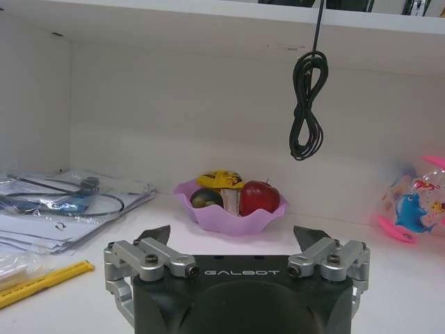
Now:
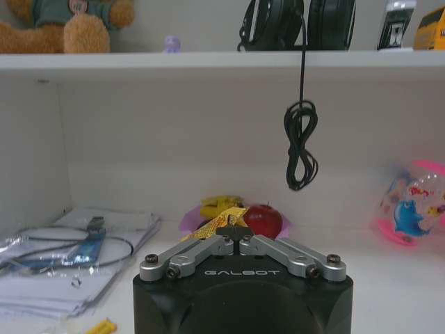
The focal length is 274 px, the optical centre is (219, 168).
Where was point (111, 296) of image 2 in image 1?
[94, 244]
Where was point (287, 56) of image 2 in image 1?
[304, 11]
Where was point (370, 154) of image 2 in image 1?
[377, 147]
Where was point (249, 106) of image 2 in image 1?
[260, 83]
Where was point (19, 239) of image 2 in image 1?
[9, 180]
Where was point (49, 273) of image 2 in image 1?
[34, 215]
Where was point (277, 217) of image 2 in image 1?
[274, 194]
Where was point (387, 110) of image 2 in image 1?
[399, 103]
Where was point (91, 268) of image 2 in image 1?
[77, 216]
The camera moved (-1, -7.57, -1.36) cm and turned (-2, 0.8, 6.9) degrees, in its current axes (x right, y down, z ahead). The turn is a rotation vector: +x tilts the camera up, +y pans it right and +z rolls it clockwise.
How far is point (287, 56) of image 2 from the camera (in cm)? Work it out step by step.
Same point in image 1: (304, 11)
Lens distortion: small
Without the rotation = (304, 11) rotated by (2, -0.8, -6.9) degrees = (281, -10)
Disparity in y = -10 - 56 = -66 px
Pixels from centre = -10 - 168 = -178 px
Depth = (focal length * move down - pixels from centre * move ahead) / disparity = (274 * (-7.57) - (-178) * (-1.36)) / (-66) = (-2074.18 - 242.08) / (-66) = -2316.26 / (-66) = 35.1 cm
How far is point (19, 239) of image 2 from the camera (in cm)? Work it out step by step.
Same point in image 1: (9, 180)
Lens distortion: small
Without the rotation = (9, 180) rotated by (2, -0.8, -6.9) degrees = (6, 196)
Disparity in y = 196 - 239 = -43 px
Pixels from centre = 196 - 168 = 28 px
Depth = (focal length * move down - pixels from centre * move ahead) / disparity = (274 * (-7.57) - 28 * (-1.36)) / (-43) = (-2074.18 - (-38.08)) / (-43) = -2036.1 / (-43) = 47.4 cm
